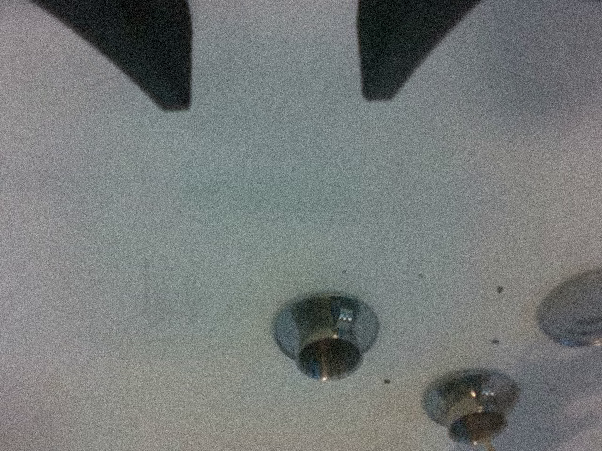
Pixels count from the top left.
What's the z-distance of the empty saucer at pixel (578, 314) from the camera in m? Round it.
0.53 m
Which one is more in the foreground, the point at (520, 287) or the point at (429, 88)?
the point at (429, 88)
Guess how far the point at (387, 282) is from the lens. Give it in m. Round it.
0.52 m
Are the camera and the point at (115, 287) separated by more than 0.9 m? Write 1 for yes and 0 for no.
0
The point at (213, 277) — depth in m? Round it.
0.51 m
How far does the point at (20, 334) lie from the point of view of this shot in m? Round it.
0.56 m
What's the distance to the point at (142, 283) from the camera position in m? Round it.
0.52 m
